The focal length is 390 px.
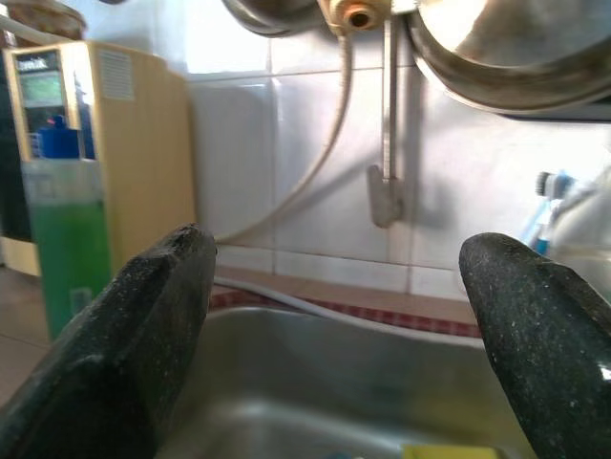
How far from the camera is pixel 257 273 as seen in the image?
54.2 centimetres

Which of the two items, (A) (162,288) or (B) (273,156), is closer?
(A) (162,288)

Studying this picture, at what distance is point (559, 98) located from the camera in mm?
350

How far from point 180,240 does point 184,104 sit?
481 millimetres

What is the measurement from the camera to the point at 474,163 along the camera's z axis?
428 millimetres

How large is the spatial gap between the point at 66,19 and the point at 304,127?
0.341 metres

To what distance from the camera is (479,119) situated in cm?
41.8

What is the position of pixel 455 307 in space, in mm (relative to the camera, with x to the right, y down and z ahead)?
(173, 94, 437)

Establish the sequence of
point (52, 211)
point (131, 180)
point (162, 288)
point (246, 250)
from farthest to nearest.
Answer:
point (246, 250)
point (131, 180)
point (52, 211)
point (162, 288)

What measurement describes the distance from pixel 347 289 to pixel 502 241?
1.343 feet

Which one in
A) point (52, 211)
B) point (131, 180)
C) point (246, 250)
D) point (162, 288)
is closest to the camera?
point (162, 288)

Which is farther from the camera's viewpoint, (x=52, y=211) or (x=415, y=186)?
(x=415, y=186)

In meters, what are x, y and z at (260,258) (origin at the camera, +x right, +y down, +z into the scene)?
(-0.063, 0.049, 0.551)

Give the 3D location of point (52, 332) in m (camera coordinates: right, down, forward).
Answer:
(-0.230, 0.099, 0.351)

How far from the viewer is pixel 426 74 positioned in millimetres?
419

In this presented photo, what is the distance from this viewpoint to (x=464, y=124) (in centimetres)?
42.4

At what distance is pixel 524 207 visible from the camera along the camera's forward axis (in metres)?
0.417

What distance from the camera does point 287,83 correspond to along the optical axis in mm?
495

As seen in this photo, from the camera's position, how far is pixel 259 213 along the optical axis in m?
0.539

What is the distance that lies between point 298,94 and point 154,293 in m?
0.461

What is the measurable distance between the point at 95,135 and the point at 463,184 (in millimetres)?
397

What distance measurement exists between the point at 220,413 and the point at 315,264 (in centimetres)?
21.5

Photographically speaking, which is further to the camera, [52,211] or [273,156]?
[273,156]
